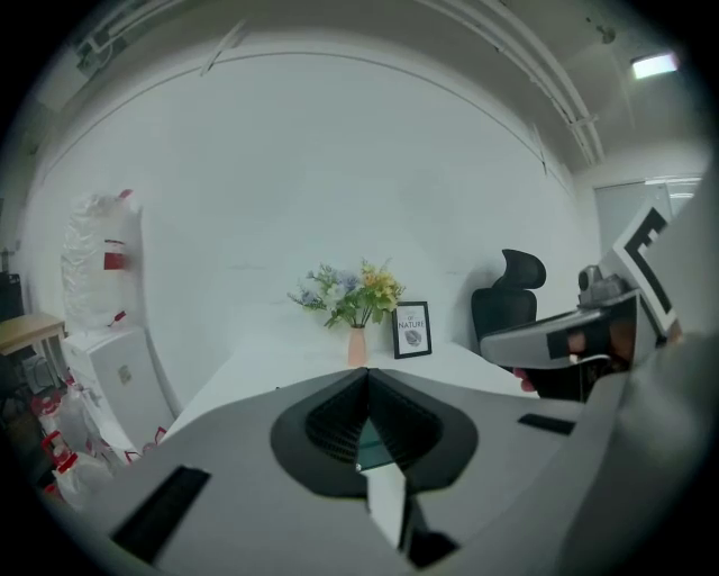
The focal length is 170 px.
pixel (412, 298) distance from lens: 24.9 inches.
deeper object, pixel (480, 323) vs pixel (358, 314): Pixel (480, 323).
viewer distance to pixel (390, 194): 22.5 inches.
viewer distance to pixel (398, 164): 22.2 inches.
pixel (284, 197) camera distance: 19.1 inches.
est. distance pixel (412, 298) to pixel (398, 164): 20.6 inches.
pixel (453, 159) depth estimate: 24.5 inches.
